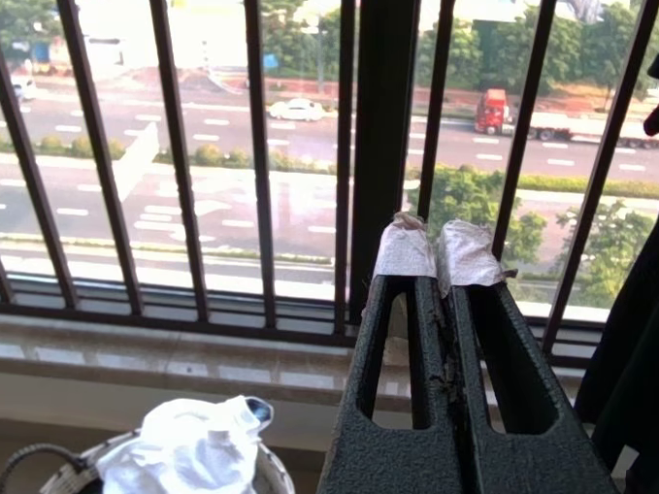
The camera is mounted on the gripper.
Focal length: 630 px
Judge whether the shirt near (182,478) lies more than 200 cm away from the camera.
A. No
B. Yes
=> A
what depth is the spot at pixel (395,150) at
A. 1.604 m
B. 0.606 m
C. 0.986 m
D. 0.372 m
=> C
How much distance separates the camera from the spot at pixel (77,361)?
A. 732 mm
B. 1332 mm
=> B
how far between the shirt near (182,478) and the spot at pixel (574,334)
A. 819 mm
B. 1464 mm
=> A
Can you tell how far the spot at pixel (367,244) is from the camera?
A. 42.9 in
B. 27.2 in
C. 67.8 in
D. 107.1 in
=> A
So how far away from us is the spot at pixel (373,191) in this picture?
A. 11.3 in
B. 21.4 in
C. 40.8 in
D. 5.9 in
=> C
